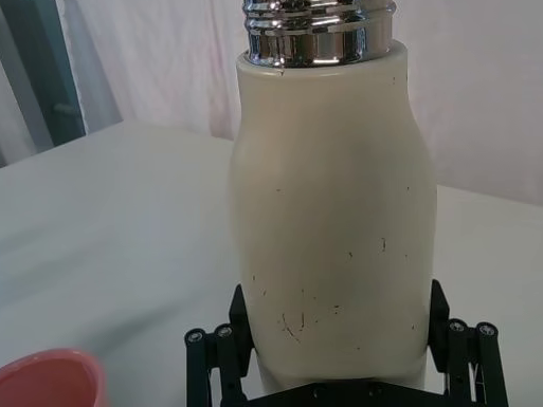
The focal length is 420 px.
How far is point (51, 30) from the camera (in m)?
1.031
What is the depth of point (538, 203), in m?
0.484
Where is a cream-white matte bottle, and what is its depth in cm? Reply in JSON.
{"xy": [333, 185], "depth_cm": 11.1}
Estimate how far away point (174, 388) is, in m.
0.270
